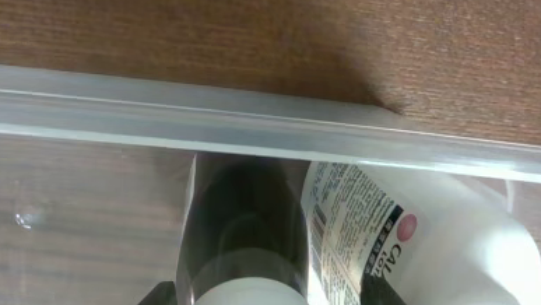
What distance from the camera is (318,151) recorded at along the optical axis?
0.09 metres

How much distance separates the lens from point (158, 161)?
182mm

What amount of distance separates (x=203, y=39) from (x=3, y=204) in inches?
4.12

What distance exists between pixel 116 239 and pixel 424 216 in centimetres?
13.3

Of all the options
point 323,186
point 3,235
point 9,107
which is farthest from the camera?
point 3,235

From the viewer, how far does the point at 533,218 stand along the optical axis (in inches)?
8.30

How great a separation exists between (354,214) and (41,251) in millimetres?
134

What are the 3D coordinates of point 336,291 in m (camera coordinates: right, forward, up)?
(0.019, 0.135, -0.041)

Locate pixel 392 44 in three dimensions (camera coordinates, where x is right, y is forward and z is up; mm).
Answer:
(47, 178, 43)

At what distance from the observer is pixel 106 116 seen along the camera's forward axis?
84mm

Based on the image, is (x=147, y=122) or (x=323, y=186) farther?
(x=323, y=186)

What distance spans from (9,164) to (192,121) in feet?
0.40

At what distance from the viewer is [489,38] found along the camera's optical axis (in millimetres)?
183

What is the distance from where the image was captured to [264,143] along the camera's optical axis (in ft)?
0.29

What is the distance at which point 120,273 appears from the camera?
0.19 metres

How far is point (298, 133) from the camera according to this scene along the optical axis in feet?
0.30

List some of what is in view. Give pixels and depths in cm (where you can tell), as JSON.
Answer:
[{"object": "dark bottle", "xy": [249, 225]}, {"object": "white labelled bottle", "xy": [445, 256], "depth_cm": 9.5}]

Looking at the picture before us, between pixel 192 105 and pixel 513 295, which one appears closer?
pixel 513 295
